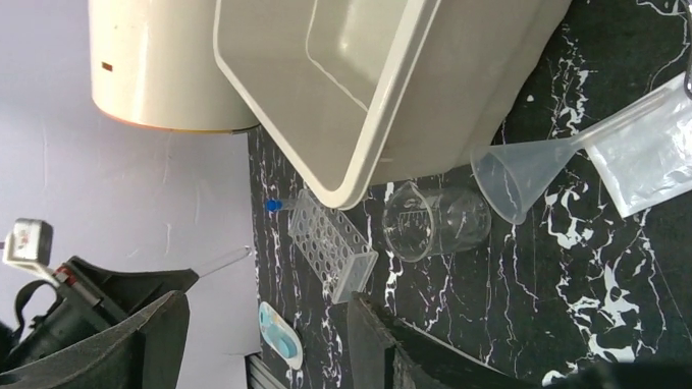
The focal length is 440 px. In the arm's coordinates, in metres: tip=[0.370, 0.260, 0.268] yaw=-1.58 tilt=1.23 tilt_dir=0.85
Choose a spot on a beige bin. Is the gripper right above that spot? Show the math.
Beige bin: pixel (162, 89)
Where the gripper would land: (658, 239)
Error right in the image: about -0.425 m
Error up in the image: about 0.123 m
Image right, in the arm's axes = (cos(yaw), sin(yaw)) = (cos(-1.58), sin(-1.58)) = (-0.009, -1.000)
Image up, in the arm's axes = (-sin(yaw), cos(yaw)) = (1.000, -0.009)
Move = error right * image right + error up * image up = -0.425 * (-0.009, -1.000) + 0.123 * (1.000, -0.009) = (0.127, 0.424) m
Target = tip + move = (0.370, 0.260) + (0.127, 0.424) = (0.497, 0.684) m
Length of the move = sqrt(0.127^2 + 0.424^2) = 0.443 m
Lined up (within 0.02 m)? 0.443 >= 0.02, so no
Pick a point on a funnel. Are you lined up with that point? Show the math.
Funnel: pixel (517, 168)
Where the gripper would land: (658, 239)
Error right in the image: about -0.068 m
Error up in the image: about 0.039 m
Image right, in the arm's axes = (cos(yaw), sin(yaw)) = (cos(-1.58), sin(-1.58)) = (-0.009, -1.000)
Image up, in the arm's axes = (-sin(yaw), cos(yaw)) = (1.000, -0.009)
Move = error right * image right + error up * image up = -0.068 * (-0.009, -1.000) + 0.039 * (1.000, -0.009) = (0.040, 0.068) m
Target = tip + move = (0.370, 0.260) + (0.040, 0.068) = (0.410, 0.328) m
Length of the move = sqrt(0.040^2 + 0.068^2) = 0.079 m
Lined up (within 0.02 m)? 0.079 >= 0.02, so no
